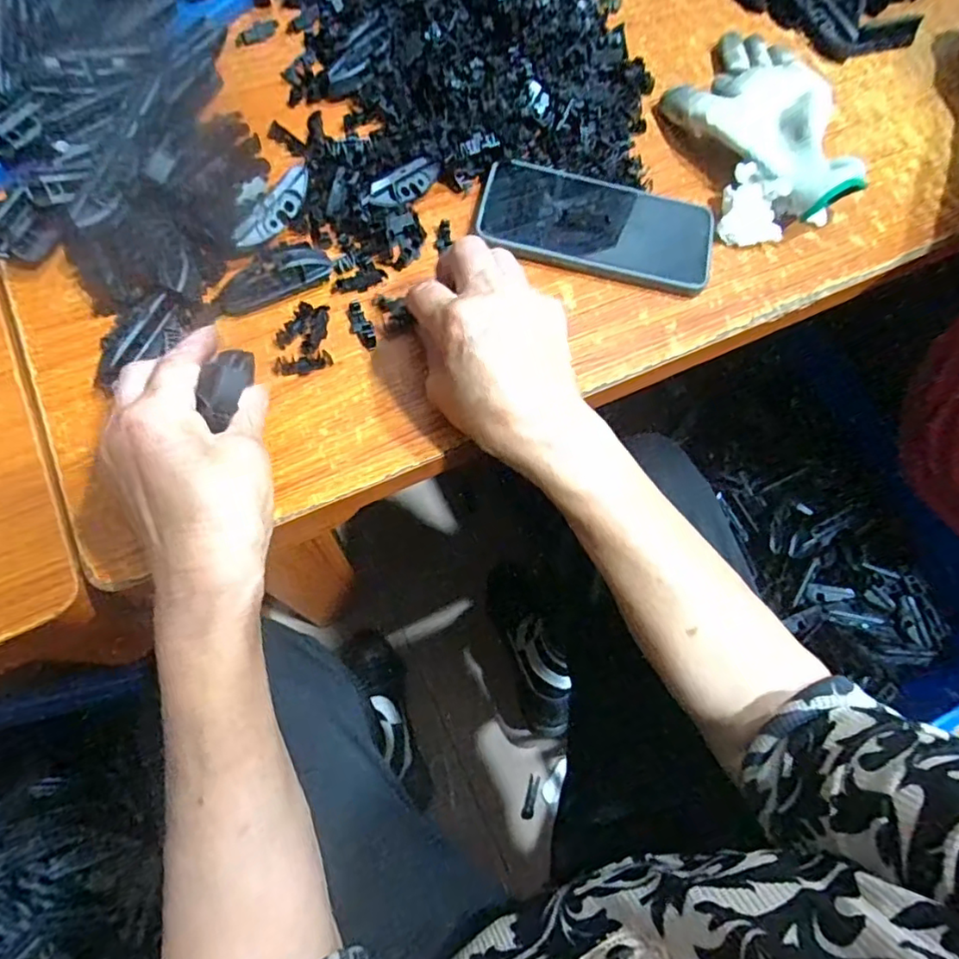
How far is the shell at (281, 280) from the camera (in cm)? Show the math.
Opposite edges: (215, 302), (329, 257)
Real size across the view: about 7.9 cm
Apparent size = sqrt((329 - 215)^2 + (302 - 257)^2) = 123 px
Focal length: about 590 px
Depth = focal length * real size / apparent size = 590 * 7.9 / 123 = 37.9 cm
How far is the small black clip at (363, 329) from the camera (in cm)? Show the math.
Opposite edges: (348, 305), (374, 348)
Real size across the view: about 3.3 cm
Apparent size = sqrt((374 - 348)^2 + (348 - 305)^2) = 50 px
Depth = focal length * real size / apparent size = 590 * 3.3 / 50 = 38.9 cm
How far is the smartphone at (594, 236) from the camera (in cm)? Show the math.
Opposite edges: (479, 200), (711, 255)
Real size across the view: about 16.7 cm
Apparent size = sqrt((711 - 479)^2 + (255 - 200)^2) = 238 px
Depth = focal length * real size / apparent size = 590 * 16.7 / 238 = 41.4 cm
